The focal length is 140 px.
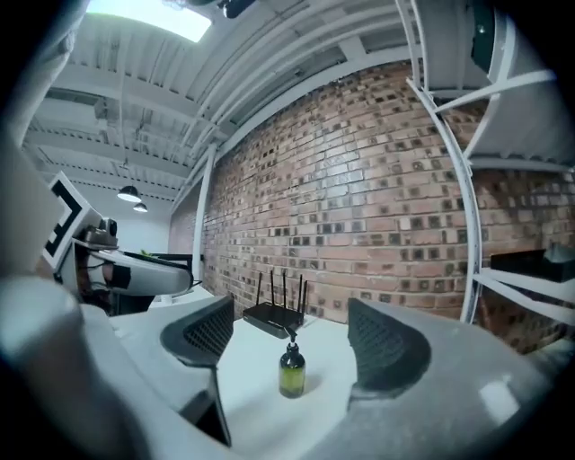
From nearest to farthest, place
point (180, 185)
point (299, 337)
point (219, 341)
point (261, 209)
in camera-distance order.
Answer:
1. point (219, 341)
2. point (299, 337)
3. point (261, 209)
4. point (180, 185)

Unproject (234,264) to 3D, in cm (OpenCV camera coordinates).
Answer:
(-47.2, 29.8, 113.7)

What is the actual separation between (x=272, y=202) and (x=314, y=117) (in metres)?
0.682

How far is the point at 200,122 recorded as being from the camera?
1.505 m

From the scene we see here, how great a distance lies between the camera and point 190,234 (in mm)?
2262

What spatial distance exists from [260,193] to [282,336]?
0.922m

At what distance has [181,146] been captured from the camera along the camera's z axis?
1.610 m

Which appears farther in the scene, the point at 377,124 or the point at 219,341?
the point at 377,124

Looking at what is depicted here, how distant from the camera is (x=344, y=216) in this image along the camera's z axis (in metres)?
0.604

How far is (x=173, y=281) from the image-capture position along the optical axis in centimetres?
10.5

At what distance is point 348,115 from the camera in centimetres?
62.4

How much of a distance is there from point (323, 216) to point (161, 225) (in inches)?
211.32

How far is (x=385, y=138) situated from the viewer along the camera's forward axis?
19.50 inches

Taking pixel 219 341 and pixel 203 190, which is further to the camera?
pixel 203 190

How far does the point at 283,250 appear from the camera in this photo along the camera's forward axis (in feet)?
2.651

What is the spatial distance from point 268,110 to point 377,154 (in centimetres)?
126.7

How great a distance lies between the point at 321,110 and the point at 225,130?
157.8cm

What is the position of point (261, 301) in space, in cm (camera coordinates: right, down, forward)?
(-17.7, 48.9, 87.1)

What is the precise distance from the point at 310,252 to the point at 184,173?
3.593 meters

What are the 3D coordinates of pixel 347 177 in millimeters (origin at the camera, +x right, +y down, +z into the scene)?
(294, -264, 612)

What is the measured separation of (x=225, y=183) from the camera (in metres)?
1.466

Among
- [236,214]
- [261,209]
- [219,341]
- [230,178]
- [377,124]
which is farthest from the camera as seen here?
[230,178]

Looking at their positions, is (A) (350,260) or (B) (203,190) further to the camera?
(B) (203,190)
